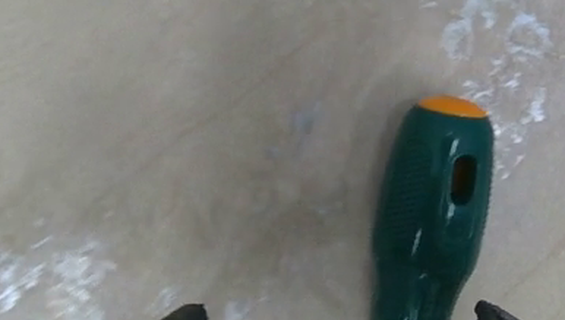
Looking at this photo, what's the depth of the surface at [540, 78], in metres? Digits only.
0.165
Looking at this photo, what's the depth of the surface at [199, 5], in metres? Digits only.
0.158
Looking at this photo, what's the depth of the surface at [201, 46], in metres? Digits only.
0.160
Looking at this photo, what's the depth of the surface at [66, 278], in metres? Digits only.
0.169
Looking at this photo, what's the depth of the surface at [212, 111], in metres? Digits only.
0.163
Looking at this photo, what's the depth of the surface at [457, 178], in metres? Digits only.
0.148
